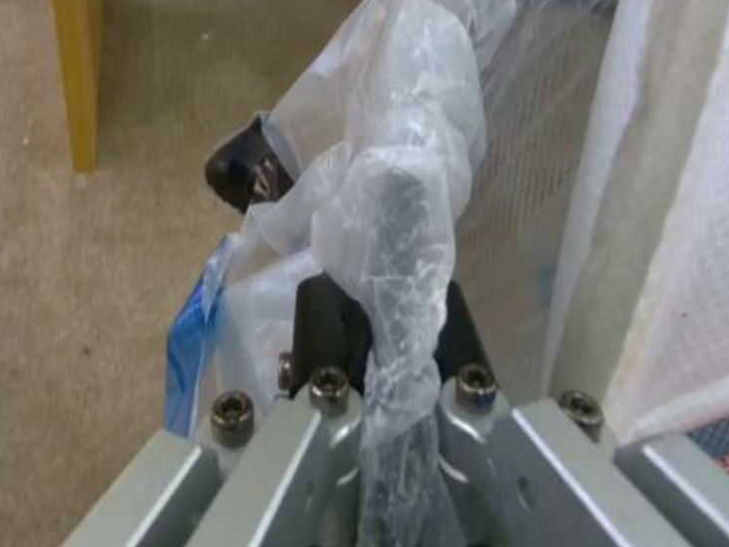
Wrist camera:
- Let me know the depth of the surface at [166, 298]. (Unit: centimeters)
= 50.1
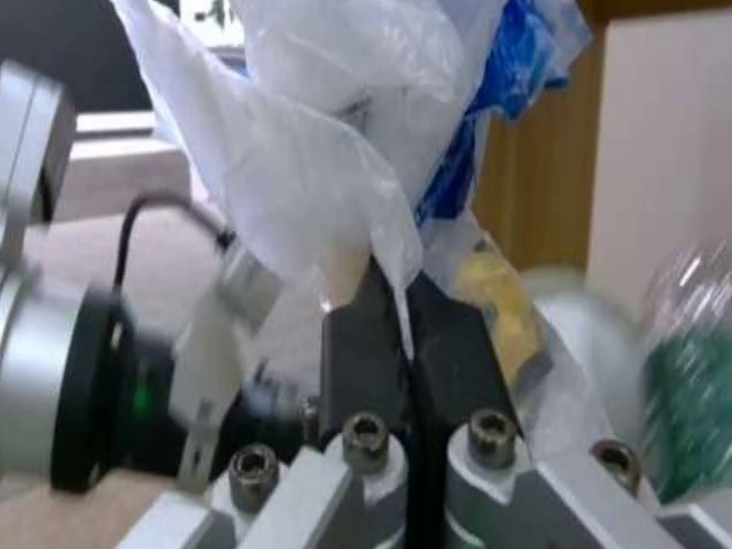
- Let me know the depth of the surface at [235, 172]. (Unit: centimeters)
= 13.0
